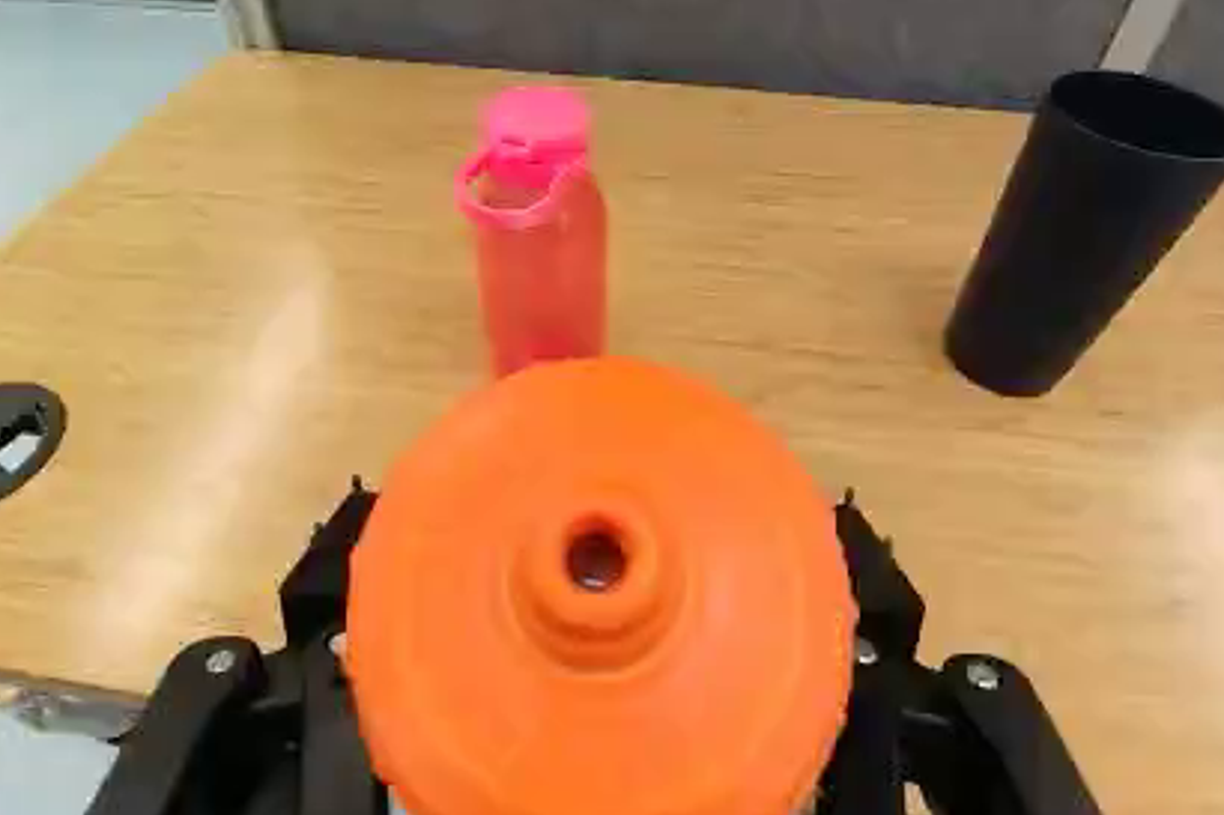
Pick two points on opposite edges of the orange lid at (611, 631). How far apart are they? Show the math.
Actual size ≈ 6.5 cm
Edge pixels: (347, 631), (852, 631)
Size in the image = 852 - 347 = 505 px
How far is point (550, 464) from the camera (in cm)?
9.3
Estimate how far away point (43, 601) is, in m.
0.326
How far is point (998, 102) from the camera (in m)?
0.707
